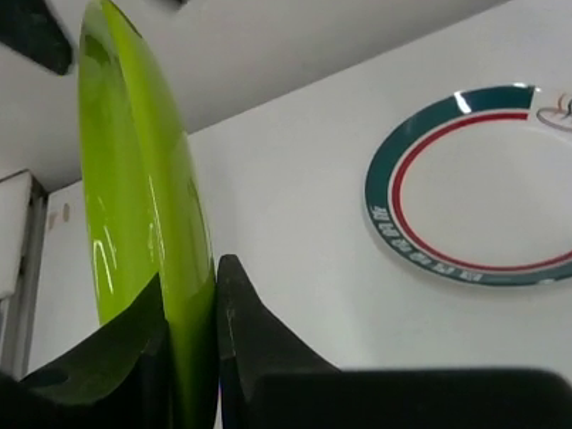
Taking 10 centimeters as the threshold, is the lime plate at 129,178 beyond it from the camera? yep
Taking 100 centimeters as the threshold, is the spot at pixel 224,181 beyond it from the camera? nope
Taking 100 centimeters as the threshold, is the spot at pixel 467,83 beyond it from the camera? nope
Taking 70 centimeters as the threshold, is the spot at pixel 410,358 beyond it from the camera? nope
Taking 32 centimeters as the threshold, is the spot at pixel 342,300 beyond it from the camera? yep
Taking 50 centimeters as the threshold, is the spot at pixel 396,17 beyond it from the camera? yep
